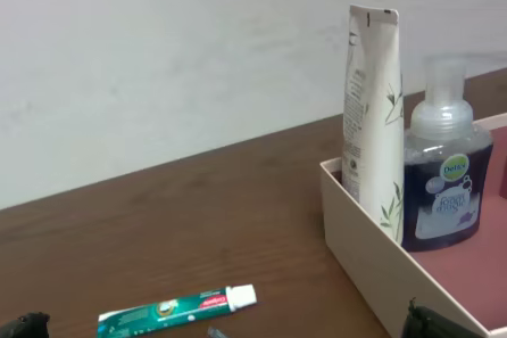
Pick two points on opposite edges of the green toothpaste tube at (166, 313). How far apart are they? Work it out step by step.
Physical size ≈ 14.5 cm
Edges: (97, 331), (255, 290)
Size in pixels = √((255 - 97)² + (331 - 290)²) = 163 px
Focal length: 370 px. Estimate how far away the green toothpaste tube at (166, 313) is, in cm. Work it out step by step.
Distance from the camera = focal length · physical size / size in pixels = 370 · 14.5 / 163 = 32.9 cm
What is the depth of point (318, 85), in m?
0.612
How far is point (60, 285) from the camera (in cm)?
40.1
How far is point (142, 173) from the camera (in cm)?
60.4
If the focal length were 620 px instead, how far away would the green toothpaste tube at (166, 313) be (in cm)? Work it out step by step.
Distance from the camera = focal length · physical size / size in pixels = 620 · 14.5 / 163 = 55.2 cm
